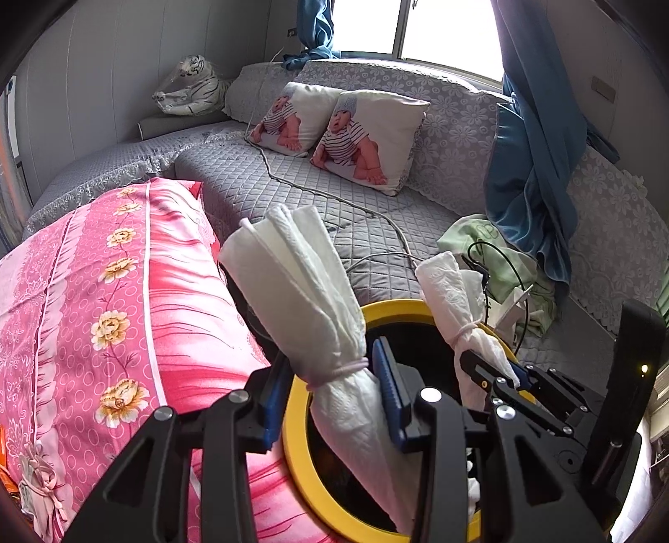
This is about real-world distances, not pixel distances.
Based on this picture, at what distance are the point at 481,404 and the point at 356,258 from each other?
373 millimetres

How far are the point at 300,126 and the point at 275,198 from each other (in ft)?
1.71

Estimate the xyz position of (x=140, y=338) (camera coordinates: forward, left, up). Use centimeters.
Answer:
(17.5, 17.2, -5.7)

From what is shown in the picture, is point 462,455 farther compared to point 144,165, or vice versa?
point 144,165

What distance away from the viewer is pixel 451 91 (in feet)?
2.38

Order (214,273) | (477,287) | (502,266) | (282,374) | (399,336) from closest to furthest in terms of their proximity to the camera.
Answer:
1. (282,374)
2. (477,287)
3. (399,336)
4. (214,273)
5. (502,266)

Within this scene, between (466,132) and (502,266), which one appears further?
(466,132)

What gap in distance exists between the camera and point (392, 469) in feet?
0.23

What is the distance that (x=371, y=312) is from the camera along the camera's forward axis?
27.3 cm

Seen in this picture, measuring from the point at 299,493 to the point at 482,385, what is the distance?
0.517 ft

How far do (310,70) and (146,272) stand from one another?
1.41 m

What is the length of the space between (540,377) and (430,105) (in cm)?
97.4

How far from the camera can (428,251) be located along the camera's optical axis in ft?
1.87

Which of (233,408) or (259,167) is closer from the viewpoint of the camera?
(233,408)

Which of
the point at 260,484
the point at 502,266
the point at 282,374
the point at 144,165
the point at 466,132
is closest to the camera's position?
the point at 282,374

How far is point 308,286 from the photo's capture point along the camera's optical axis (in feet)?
0.33

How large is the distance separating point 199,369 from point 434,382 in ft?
0.95

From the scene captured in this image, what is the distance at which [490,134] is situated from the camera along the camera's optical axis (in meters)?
0.66

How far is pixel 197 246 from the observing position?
34.3cm

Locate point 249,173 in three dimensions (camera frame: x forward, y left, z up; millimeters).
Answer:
(772, 279, 324)

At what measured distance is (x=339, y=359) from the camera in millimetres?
98

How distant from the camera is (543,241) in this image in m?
0.51

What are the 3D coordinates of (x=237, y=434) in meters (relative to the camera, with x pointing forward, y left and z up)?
(0.059, 0.028, -0.046)
